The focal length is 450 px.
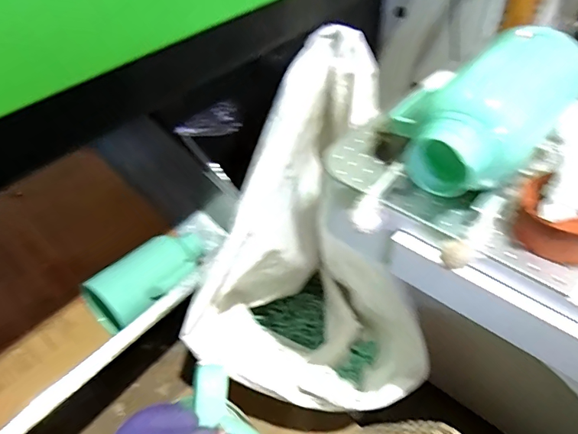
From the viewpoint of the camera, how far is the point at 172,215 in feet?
3.88

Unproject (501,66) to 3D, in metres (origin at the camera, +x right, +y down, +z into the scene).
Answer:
(0.245, -0.174, 0.518)

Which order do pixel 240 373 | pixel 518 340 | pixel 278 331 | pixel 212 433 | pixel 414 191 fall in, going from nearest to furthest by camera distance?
pixel 212 433 → pixel 518 340 → pixel 414 191 → pixel 240 373 → pixel 278 331

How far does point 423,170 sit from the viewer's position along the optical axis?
48.9 cm

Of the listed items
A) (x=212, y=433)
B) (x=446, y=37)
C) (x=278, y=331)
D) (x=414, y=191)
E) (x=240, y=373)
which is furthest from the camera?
(x=446, y=37)

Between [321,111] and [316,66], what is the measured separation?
0.10m

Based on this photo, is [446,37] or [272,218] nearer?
[272,218]

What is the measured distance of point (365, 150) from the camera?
24.12 inches

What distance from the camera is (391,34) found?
1435 millimetres

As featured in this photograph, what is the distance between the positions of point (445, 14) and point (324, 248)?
0.79 metres

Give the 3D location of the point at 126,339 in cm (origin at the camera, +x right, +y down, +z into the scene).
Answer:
(-27.6, 20.9, 76.6)

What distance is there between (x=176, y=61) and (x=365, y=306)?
0.64 metres

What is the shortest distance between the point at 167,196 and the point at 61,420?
1.919 ft

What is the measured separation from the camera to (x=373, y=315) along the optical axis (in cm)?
97.4

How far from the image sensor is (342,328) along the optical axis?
0.97 meters

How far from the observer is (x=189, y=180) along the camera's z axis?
114.6cm

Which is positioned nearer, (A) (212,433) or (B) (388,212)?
(A) (212,433)

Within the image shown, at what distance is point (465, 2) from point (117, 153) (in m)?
1.01

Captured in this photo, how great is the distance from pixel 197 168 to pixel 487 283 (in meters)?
0.80

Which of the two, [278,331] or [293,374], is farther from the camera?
[278,331]

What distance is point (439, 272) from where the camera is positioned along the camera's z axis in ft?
1.78

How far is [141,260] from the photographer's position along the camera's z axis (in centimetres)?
86.6

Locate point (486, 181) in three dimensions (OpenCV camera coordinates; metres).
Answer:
(0.219, -0.039, 0.499)
